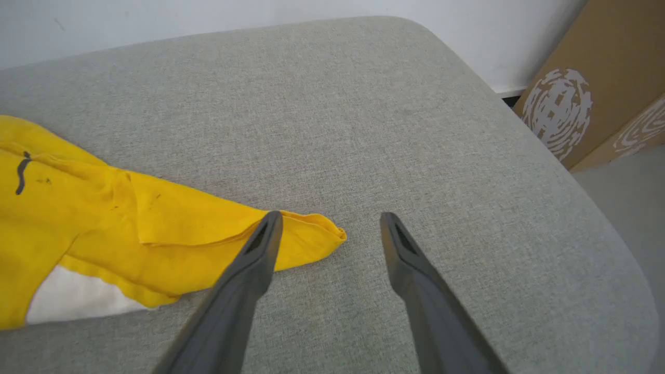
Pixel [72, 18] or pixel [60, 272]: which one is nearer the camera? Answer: Pixel [60, 272]
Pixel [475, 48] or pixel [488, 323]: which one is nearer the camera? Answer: Pixel [488, 323]
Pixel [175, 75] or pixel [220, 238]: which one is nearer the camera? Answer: Pixel [220, 238]
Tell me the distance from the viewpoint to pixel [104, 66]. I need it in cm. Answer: 28.2 cm
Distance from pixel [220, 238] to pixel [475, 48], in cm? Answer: 72.9 cm
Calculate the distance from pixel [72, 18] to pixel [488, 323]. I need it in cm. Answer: 65.8 cm
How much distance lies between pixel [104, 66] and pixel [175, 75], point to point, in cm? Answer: 9.9 cm
